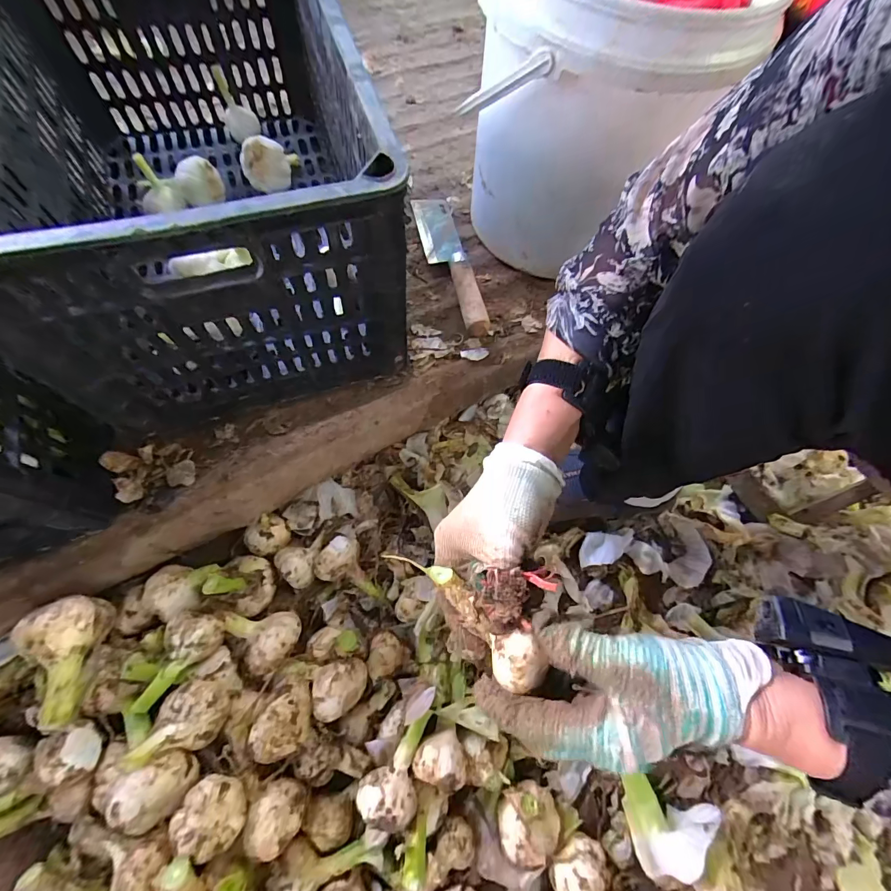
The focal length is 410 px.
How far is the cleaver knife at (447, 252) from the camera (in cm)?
53.9
